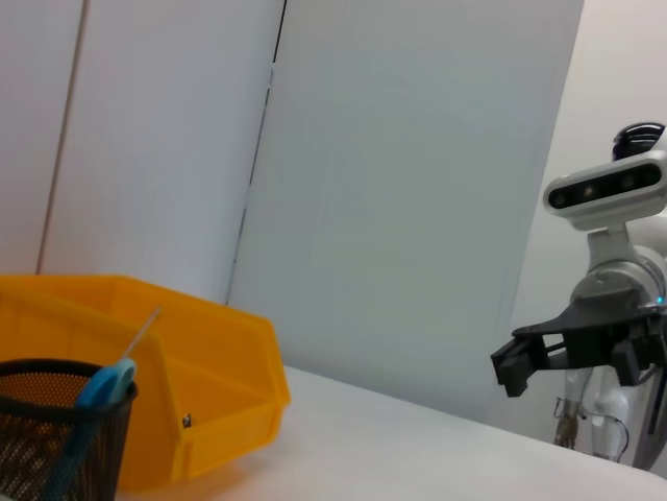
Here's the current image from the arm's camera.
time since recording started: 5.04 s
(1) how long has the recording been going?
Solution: it's been going for 5.04 s.
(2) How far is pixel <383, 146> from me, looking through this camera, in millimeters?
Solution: 878 mm
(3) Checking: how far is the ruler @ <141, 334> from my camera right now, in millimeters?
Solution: 439 mm
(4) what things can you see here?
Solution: yellow bin, black mesh cup, blue-handled tool, robot arm with gripper and camera, white table
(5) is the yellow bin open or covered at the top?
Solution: the yellow bin is open at the top.
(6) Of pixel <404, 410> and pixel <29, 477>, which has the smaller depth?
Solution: pixel <29, 477>
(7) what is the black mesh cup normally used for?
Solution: holding pens and desk supplies
